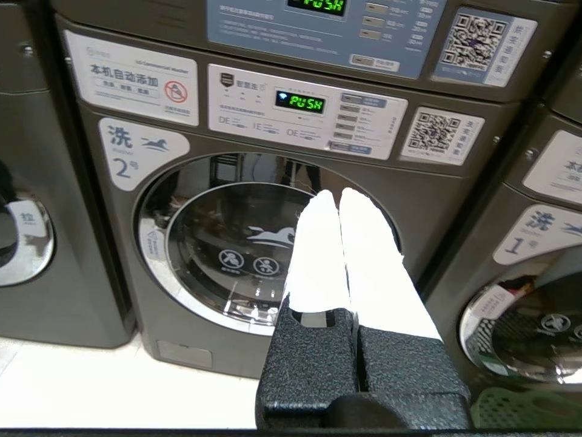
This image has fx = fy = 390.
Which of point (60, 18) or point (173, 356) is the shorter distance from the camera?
Looks like point (60, 18).

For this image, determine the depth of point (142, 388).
About 45.8 inches.

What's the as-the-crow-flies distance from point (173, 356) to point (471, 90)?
Looks like 41.2 inches.

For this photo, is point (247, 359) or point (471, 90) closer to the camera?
Point (471, 90) is closer to the camera.

